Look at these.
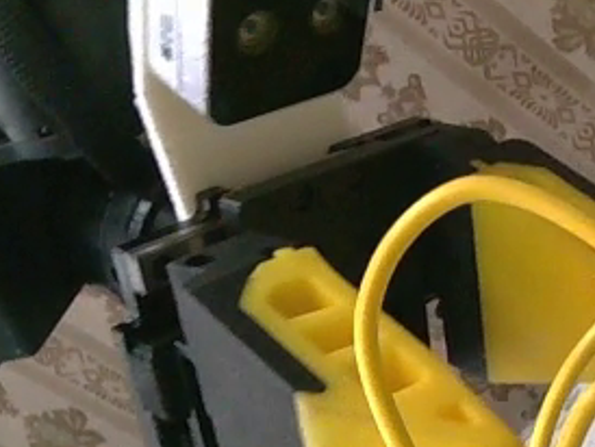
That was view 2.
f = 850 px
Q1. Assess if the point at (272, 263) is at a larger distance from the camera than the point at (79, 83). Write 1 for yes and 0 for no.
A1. 0

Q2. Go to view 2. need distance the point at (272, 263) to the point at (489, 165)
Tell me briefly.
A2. Close to 2.6 in.

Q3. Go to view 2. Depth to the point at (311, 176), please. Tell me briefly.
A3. About 7.7 in from the camera.

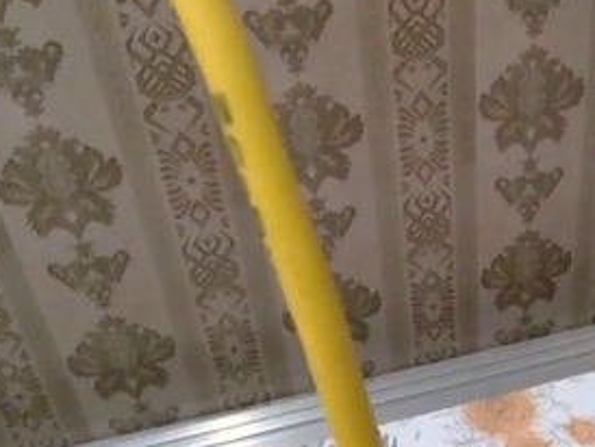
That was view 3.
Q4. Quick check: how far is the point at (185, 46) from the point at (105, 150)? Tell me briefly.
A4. Somewhere around 3.0 in.

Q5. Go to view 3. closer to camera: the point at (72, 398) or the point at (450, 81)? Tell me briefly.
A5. the point at (450, 81)

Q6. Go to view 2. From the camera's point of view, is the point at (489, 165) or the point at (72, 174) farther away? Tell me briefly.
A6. The point at (72, 174) sits farther back.

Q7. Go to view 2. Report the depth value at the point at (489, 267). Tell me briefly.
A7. It's about 7.9 in away.

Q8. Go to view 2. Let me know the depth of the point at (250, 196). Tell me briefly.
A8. 7.5 in.

